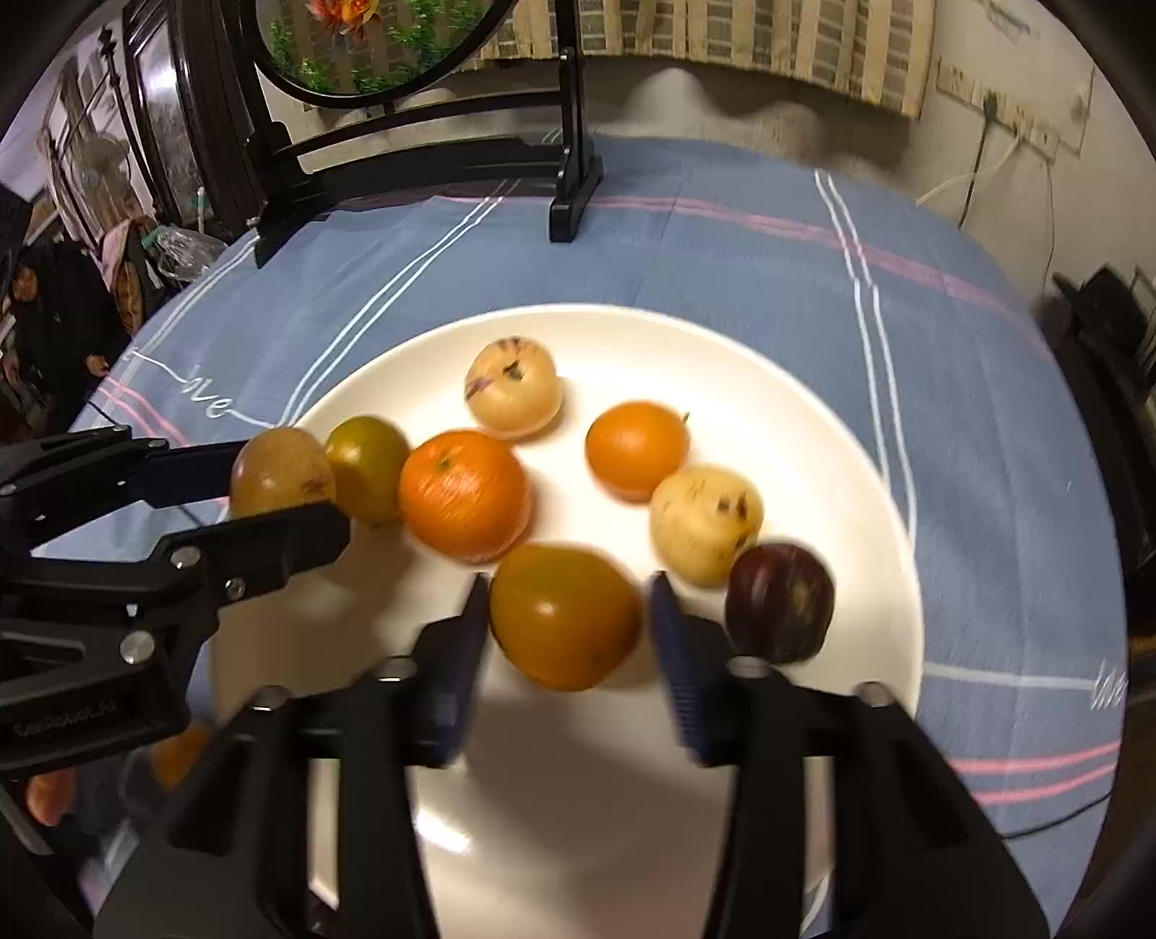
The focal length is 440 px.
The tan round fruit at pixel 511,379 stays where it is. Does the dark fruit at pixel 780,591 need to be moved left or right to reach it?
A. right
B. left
B.

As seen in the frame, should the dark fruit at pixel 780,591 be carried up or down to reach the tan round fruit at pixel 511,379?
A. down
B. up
B.

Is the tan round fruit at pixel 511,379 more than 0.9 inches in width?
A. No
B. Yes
B.

